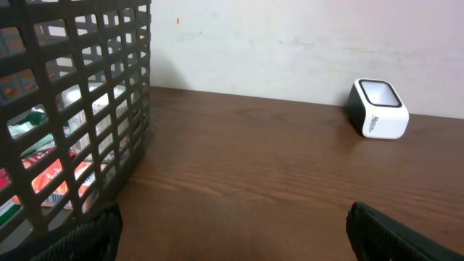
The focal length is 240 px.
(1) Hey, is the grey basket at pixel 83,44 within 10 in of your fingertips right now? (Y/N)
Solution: Y
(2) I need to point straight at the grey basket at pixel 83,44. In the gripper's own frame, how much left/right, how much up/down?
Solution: 4.5 in left, then 2.1 in up
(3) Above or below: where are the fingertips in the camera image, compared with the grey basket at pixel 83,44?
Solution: below
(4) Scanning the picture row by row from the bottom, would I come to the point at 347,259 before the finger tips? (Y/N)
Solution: Y
